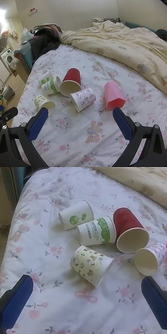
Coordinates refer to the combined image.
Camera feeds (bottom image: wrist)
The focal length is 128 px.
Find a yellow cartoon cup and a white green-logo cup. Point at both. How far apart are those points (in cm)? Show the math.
Yellow cartoon cup: pixel (91, 265), depth ~ 22.9 cm
White green-logo cup: pixel (76, 218), depth ~ 32.9 cm
Offset in the image plane ~ 10.9 cm
Depth offset = 32.9 - 22.9 = 10.0 cm
Straight-line distance = sqrt(offset in the image plane**2 + depth offset**2) = sqrt(10.9**2 + 10.0**2) = 14.8 cm
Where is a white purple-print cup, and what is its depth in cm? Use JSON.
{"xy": [152, 258], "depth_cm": 25.4}
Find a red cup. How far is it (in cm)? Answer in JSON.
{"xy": [129, 229], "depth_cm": 28.6}
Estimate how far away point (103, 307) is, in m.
0.230
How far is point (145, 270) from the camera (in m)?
0.287
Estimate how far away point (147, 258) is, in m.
0.271
